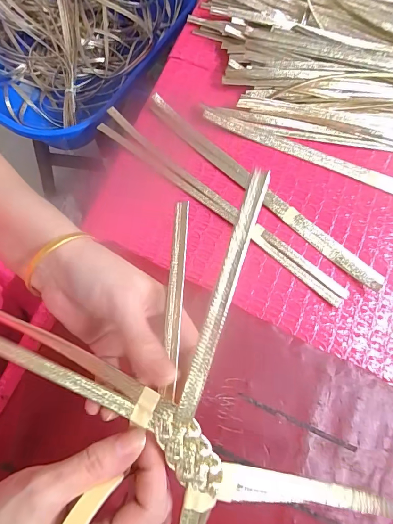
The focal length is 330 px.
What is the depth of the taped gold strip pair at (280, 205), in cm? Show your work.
Endpoints: (151, 102), (381, 289)
Real span ≈ 31.5 cm
Apparent span = √((381 - 151)² + (289 - 102)²) = 296 px
Distance = focal length · real span / apparent span = 330 · 31.5 / 296 = 35.1 cm
